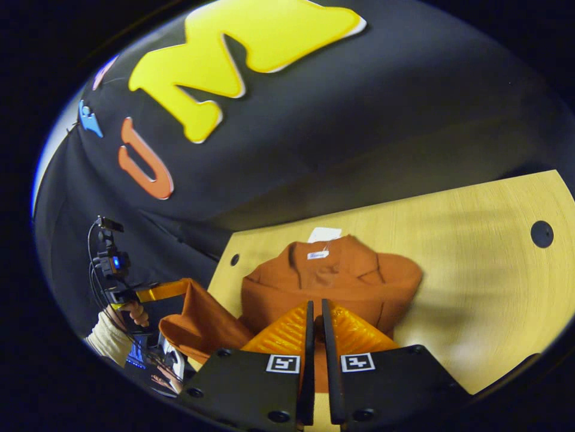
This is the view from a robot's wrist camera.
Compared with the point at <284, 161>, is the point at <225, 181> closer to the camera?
no
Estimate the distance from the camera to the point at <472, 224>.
Looks like 223 mm.
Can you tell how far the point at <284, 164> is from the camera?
Roughly 332 mm.
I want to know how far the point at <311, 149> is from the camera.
It's roughly 289 mm from the lens.
